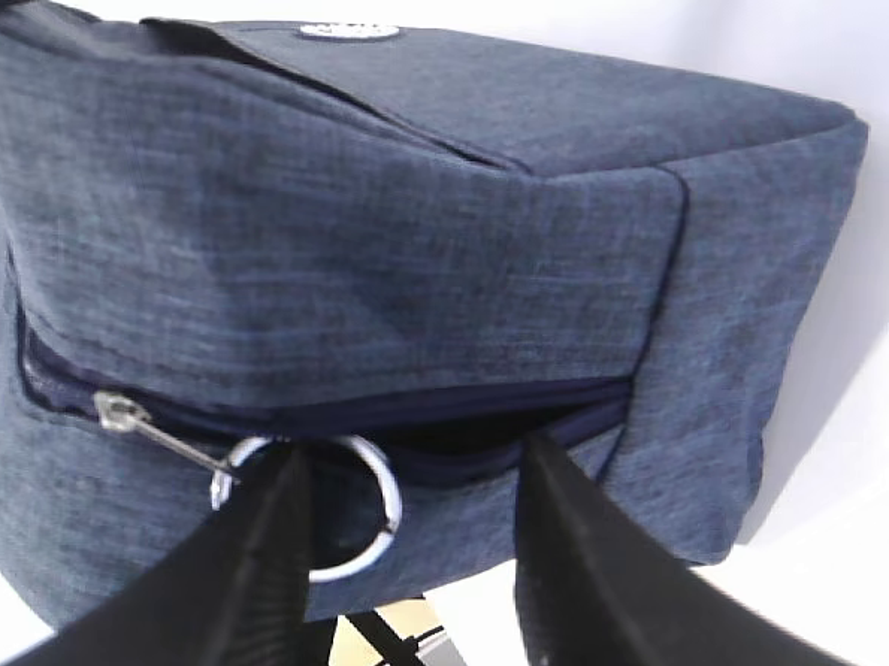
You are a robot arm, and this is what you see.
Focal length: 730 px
1. How much farther forward along the approach axis is the bag seen at <438, 245> than the fingertips in centimetres? Just the number.
1.3
2. Does the direction the gripper faces take it within 2 cm of the bag seen at <438, 245>? (yes/no)
no
